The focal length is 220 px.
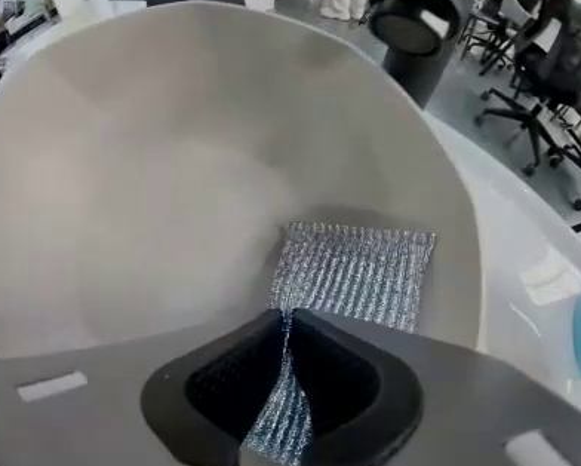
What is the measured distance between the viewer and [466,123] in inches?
36.21

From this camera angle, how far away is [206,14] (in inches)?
4.19

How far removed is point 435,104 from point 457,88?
1.297 feet

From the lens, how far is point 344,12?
145.1cm

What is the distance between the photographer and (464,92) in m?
1.053

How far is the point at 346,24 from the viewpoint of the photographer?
1399 mm

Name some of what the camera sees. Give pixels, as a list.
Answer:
- scrubber (350,272)

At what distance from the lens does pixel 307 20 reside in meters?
1.400

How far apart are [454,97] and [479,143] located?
40.2 centimetres

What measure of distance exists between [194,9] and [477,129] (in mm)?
1408

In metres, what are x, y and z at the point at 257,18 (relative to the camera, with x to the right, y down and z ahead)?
(-0.024, -0.148, 0.112)

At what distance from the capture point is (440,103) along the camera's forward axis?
98.1 centimetres

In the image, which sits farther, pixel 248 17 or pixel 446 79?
pixel 446 79

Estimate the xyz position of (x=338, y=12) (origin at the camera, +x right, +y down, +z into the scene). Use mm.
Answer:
(468, -2042, 1458)

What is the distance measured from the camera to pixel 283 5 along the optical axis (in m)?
1.587

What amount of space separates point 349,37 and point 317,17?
1.815ft
